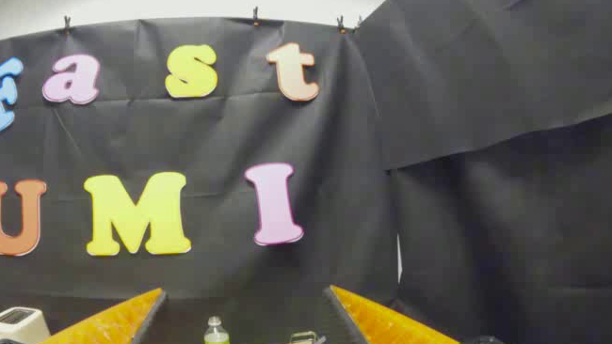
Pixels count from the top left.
[request] How far away from the viewer does the spot at pixel (x=35, y=23) sit? Round it. Don't use digits.
[reply] seventy-three centimetres
[request] The spot at pixel (x=250, y=208) is how far from the camera? Round it. Don't use digits.
[reply] ninety-six centimetres
[request] Based on this photo, what's the distance between the spot at pixel (x=35, y=23) and the spot at pixel (x=153, y=93)? Round it. Don't use digits.
[reply] seventy-four centimetres
[request] Determine whether the spot at pixel (x=251, y=257) is located at a distance greater than 40 centimetres from the camera. Answer yes or no.
[reply] yes
[request] Say the depth of the spot at pixel (x=153, y=93). Round it. Don't use digits.
[reply] eighty-nine centimetres
[request] i need the depth for the spot at pixel (x=17, y=78)
Round it. Don't use digits.
[reply] sixty-four centimetres
[request] Could you estimate how far the spot at pixel (x=406, y=292) is from the camera? Round it. Don't use digits.
[reply] ninety-six centimetres
[request] How far back from the lens is the spot at pixel (x=427, y=63)? Round it. Don't use digits.
[reply] eighty-five centimetres
